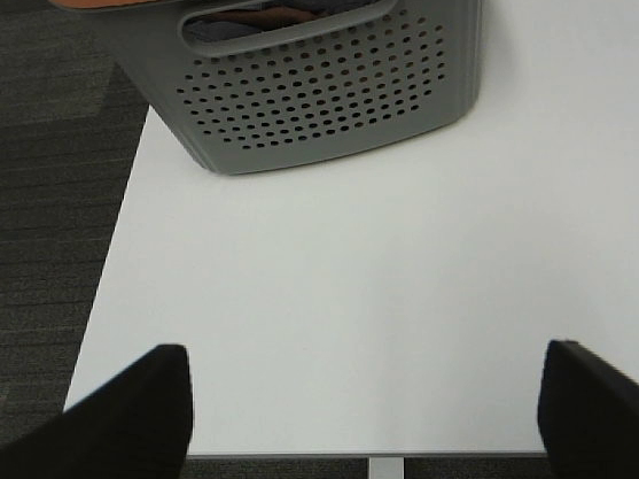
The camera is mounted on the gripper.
alignment offset from the gripper axis to the grey perforated plastic basket @ (371,76) (cm): 0.8 right / 3.8 up
forward gap from the jaw tips along the gripper's pointing direction to the grey perforated plastic basket @ (371,76) (cm): 27.1
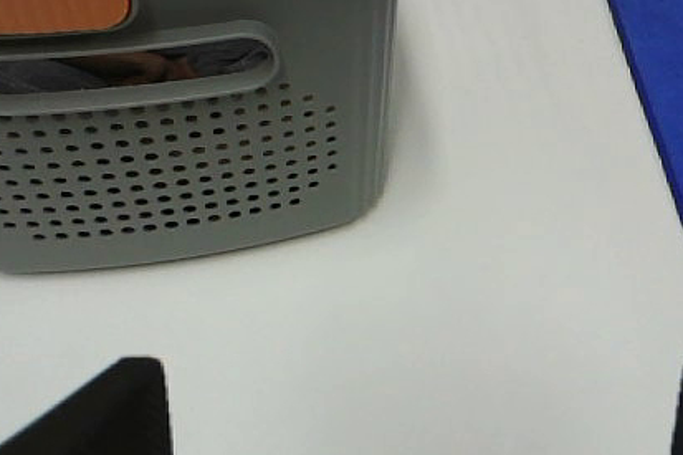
forward gap from the jaw tips along the gripper's pointing direction to the grey perforated plastic basket @ (70,181) (cm): 24.8
